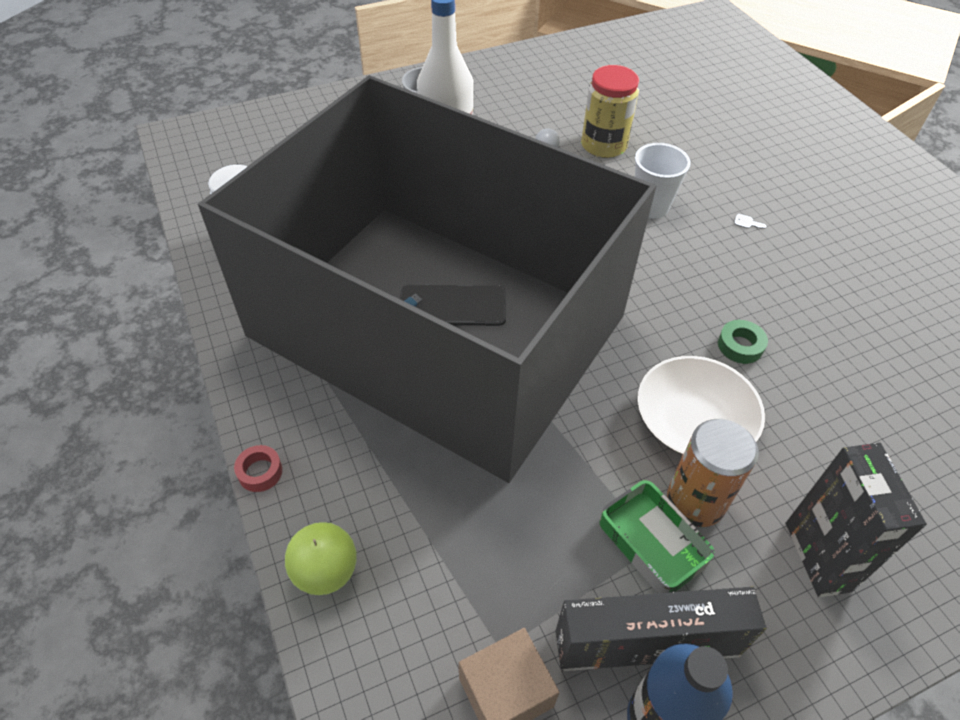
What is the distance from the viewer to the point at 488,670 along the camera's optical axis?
0.666 meters

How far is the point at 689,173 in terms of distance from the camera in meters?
1.192

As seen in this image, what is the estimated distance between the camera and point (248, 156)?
1.201 metres

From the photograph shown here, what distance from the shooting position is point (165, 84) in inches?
106.15

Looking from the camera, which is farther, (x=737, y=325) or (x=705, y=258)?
(x=705, y=258)

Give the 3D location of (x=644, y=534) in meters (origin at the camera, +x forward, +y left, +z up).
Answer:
(0.804, -0.177, -0.188)

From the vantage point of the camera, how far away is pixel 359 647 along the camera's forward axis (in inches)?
28.72

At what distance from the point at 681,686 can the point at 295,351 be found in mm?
576

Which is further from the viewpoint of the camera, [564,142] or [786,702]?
[564,142]

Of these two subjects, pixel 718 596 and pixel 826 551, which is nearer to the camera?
pixel 718 596

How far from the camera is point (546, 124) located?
4.157 feet

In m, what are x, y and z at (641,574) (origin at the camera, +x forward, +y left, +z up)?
(0.779, -0.169, -0.224)

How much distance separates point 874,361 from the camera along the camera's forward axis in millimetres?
960

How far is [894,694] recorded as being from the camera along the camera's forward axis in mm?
710

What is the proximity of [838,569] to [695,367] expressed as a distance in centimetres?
29.0

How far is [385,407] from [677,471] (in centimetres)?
34.1

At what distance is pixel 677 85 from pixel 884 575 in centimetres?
91.9

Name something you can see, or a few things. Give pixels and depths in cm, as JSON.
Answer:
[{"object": "box", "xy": [853, 520], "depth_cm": 68.9}, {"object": "jar", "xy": [610, 111], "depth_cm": 113.9}]
